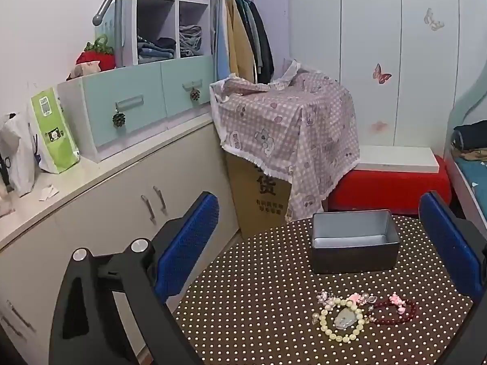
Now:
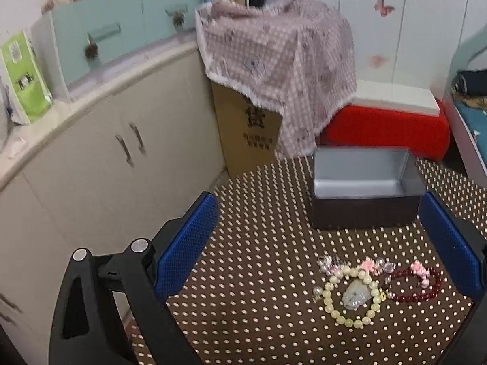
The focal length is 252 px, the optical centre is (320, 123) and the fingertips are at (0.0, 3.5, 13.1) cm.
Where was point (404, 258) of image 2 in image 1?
[385, 293]
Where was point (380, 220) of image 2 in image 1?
[368, 263]
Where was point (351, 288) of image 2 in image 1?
[341, 314]
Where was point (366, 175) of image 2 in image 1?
[356, 230]
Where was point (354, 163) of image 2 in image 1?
[345, 223]
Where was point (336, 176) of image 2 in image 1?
[332, 232]
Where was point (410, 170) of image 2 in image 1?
[391, 226]
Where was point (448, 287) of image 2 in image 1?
[422, 313]
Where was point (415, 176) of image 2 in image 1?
[395, 230]
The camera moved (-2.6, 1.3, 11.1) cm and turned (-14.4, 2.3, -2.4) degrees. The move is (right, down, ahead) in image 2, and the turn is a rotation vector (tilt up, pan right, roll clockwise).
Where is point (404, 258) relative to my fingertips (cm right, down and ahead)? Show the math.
In image 1: (385, 293)
Lens distortion: too large to triangulate
Depth by eye ≈ 27.2 cm
Right of the camera ≈ 10.5 cm
Down from the camera ≈ 17.0 cm
From the fingertips = (right, down, depth) − fingertips = (10.5, 17.0, 27.2) − (0.0, 3.5, 13.1) = (10.5, 13.5, 14.1) cm
Is that point where the fingertips would close? no
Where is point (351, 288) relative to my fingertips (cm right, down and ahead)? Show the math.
In image 1: (341, 314)
Lens distortion: too large to triangulate
Depth by eye ≈ 23.5 cm
Right of the camera ≈ 3.4 cm
Down from the camera ≈ 18.3 cm
From the fingertips = (right, down, depth) − fingertips = (3.4, 18.3, 23.5) − (0.0, 3.5, 13.1) = (3.4, 14.8, 10.4) cm
Is that point where the fingertips would close? no
